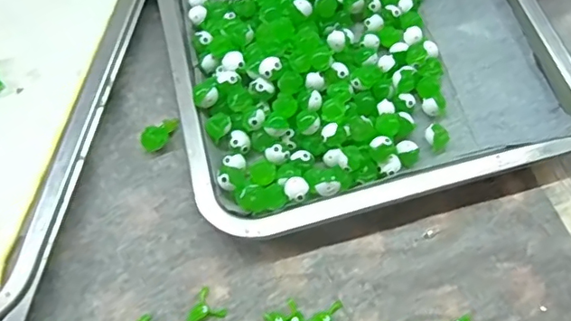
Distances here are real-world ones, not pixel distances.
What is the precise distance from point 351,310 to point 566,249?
0.14 metres

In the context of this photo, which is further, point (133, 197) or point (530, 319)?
point (133, 197)

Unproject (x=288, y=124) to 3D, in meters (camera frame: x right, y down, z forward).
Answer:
(0.003, -0.024, 0.342)

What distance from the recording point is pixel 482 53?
377 mm

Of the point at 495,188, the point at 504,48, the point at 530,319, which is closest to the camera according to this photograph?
the point at 530,319

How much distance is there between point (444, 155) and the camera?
13.56 inches

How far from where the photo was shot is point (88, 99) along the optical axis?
1.148ft

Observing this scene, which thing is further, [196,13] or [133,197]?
[196,13]

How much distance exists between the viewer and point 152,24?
0.40 meters

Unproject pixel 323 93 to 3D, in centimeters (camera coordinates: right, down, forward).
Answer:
(2.6, -4.4, 34.7)

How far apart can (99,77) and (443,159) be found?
0.748ft

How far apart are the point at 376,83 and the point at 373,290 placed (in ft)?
0.44

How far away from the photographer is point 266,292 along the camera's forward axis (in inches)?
12.52

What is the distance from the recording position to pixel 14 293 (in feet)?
0.99

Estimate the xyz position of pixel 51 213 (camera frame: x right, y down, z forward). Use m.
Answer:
(-0.130, 0.029, 0.321)

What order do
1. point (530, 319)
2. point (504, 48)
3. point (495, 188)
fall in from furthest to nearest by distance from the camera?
point (504, 48) → point (495, 188) → point (530, 319)

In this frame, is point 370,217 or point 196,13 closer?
point 370,217

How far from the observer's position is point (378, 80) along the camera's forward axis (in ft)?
1.18

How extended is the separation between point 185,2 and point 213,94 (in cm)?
9.0

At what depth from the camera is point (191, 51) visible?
37.1 centimetres

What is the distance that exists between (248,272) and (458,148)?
0.15 m

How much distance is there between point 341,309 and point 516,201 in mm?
130

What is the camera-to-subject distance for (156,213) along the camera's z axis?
34.1 centimetres
